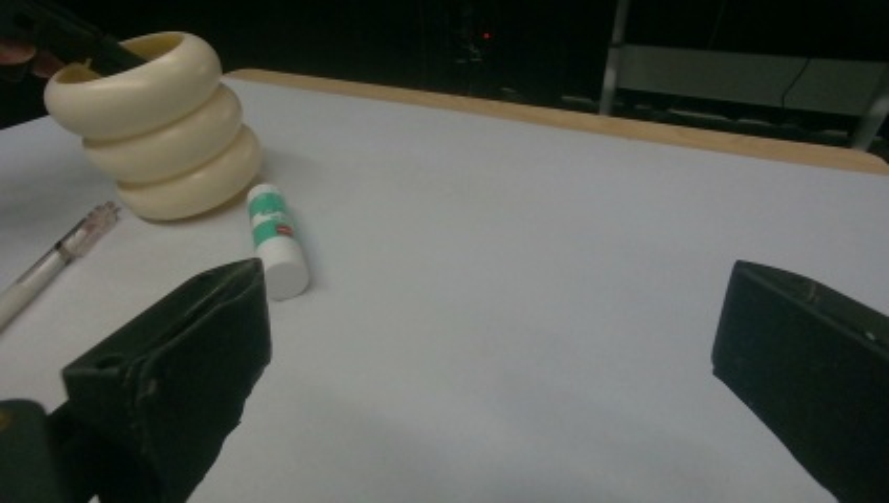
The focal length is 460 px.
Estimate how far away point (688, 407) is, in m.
0.187
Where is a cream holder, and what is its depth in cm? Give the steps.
Pixel: (152, 116)
Edge pixels: (91, 160), (232, 93)
Apparent size = √((232 − 91)² + (160 − 93)²) = 156 px
Actual size ≈ 10.0 cm
Depth = focal length × actual size / apparent size = 460 × 10.0 / 156 = 29.5 cm
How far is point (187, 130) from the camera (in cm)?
28.4
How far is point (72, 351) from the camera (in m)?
0.226
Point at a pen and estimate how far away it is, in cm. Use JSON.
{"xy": [76, 244], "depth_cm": 29.0}
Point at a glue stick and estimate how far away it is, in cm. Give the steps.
Pixel: (275, 244)
Edge pixels: (254, 246), (295, 235)
Apparent size = √((295 − 254)² + (246 − 235)²) = 42 px
Actual size ≈ 2.2 cm
Depth = focal length × actual size / apparent size = 460 × 2.2 / 42 = 24.1 cm
